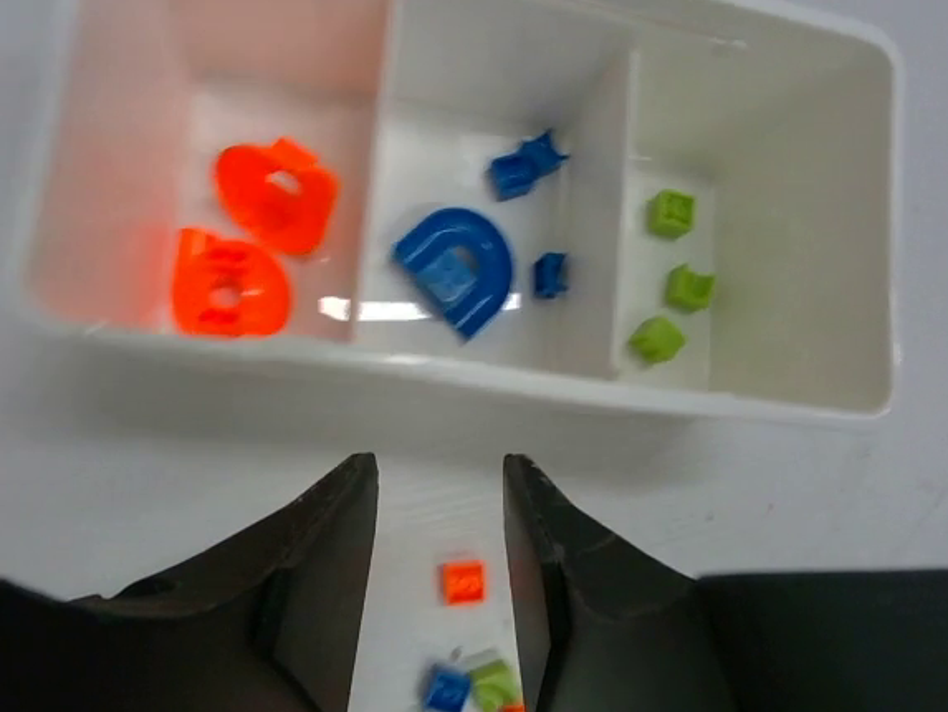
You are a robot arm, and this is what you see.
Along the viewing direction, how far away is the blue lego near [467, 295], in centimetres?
26.4
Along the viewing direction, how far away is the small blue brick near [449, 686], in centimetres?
25.5
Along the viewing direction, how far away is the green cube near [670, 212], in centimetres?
29.0
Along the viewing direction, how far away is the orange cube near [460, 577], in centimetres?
26.1
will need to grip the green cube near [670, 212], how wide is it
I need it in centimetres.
2.2
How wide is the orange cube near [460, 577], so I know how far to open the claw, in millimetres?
17
